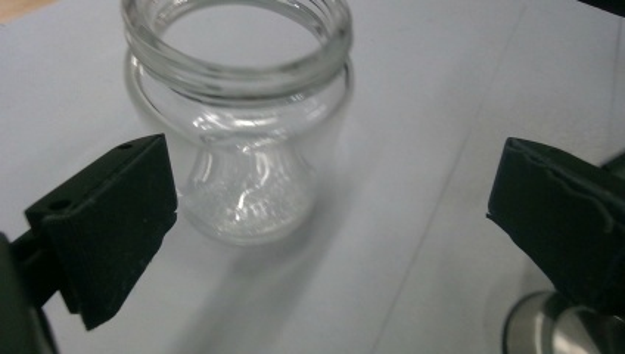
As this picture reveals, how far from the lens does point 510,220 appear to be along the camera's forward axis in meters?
0.079

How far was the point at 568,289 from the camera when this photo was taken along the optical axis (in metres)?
0.066

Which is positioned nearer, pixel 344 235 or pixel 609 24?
pixel 344 235

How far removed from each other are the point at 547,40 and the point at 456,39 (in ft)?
0.328

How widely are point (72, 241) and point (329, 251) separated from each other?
11.7 cm

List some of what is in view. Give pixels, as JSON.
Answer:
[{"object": "jar", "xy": [241, 126]}]

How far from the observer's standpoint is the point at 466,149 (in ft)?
0.677

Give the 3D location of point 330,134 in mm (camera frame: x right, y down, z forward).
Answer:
(12, -26, 197)

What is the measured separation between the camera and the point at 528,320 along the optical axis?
0.467ft

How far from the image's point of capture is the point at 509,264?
0.545 feet

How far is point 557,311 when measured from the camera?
0.449ft

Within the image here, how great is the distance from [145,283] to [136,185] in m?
0.088

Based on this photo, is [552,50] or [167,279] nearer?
[167,279]

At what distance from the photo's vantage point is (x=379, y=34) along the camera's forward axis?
265 millimetres

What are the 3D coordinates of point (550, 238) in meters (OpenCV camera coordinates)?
(0.053, 0.014, 0.070)

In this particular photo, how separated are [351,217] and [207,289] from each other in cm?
7.9

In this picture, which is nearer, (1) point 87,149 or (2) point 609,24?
(1) point 87,149

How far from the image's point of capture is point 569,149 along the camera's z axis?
0.220 m
